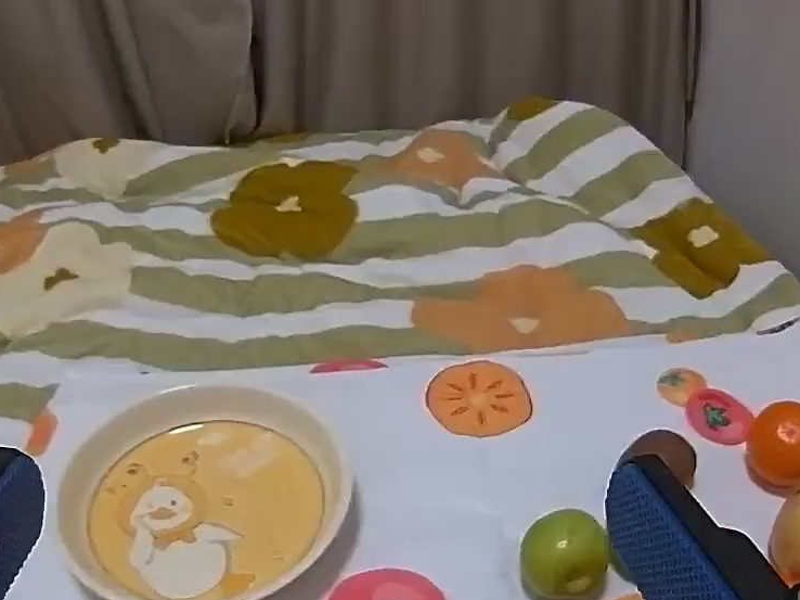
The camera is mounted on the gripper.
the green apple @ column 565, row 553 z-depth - 12.8 in
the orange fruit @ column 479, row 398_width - 3.2 in
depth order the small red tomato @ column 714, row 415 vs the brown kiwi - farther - the small red tomato
